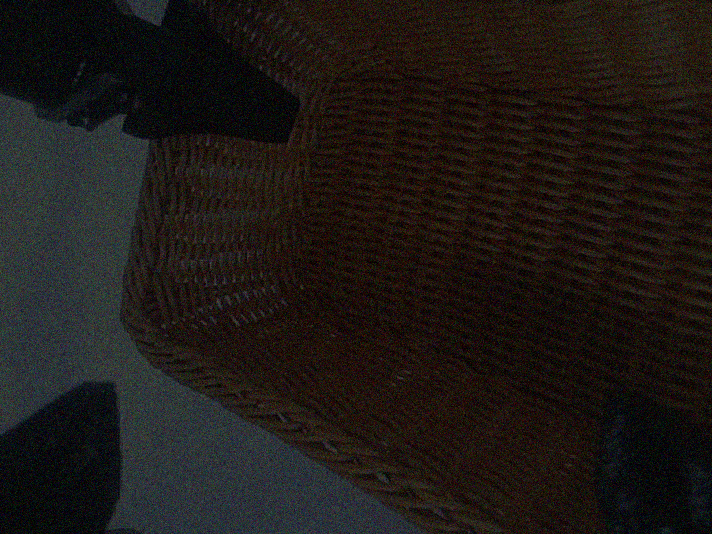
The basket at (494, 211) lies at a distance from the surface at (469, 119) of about 43 mm.
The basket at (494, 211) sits 296 mm from the camera.
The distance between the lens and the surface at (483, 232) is 299 mm.
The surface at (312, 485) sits 367 mm from the camera.
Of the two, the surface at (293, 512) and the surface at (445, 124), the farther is the surface at (293, 512).
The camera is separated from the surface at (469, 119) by 306 mm.
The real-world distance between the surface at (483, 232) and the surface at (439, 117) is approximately 57 mm.
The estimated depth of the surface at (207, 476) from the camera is 410 mm.
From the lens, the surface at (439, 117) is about 315 mm away.
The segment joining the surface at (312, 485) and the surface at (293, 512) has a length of 20 mm.
